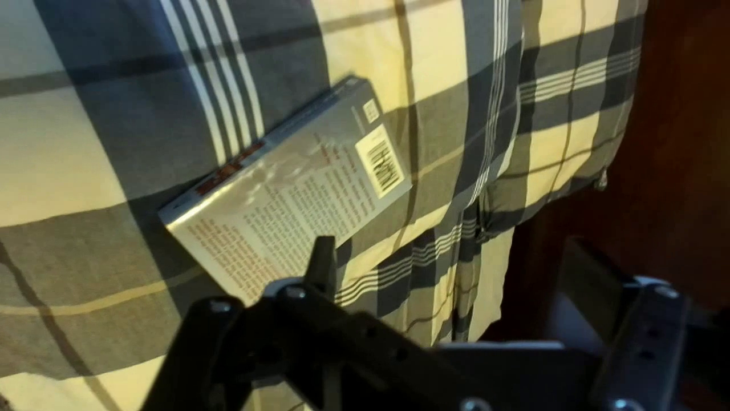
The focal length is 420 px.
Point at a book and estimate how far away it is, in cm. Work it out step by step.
Position in the image: (285, 194)
Edge pixels: (199, 263), (387, 130)
Apparent size = √((387 - 199)² + (263 - 130)²) = 230 px
Physical size ≈ 18.2 cm
Depth = focal length × physical size / apparent size = 420 × 18.2 / 230 = 33.2 cm
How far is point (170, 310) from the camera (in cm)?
32.4
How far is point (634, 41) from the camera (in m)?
0.762
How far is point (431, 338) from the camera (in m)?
0.885
